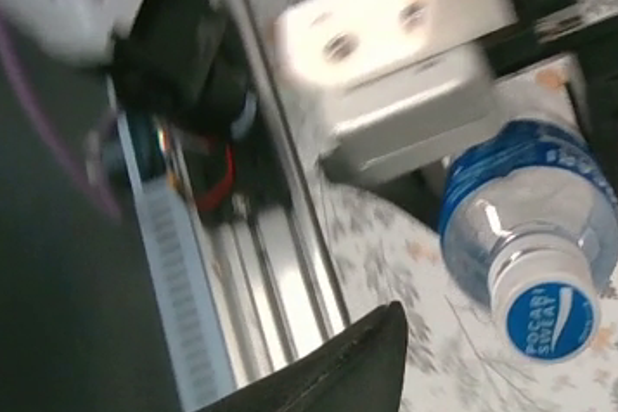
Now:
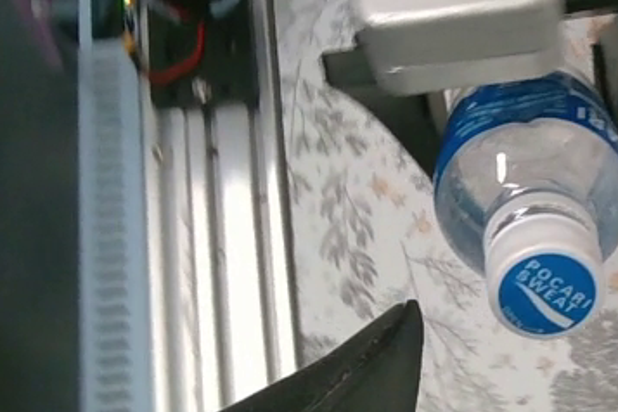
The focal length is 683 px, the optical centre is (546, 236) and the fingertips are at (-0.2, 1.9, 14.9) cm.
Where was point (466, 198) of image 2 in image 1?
[471, 251]
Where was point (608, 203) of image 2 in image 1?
[593, 227]
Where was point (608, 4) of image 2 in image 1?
[544, 57]
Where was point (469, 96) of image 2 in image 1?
[456, 161]
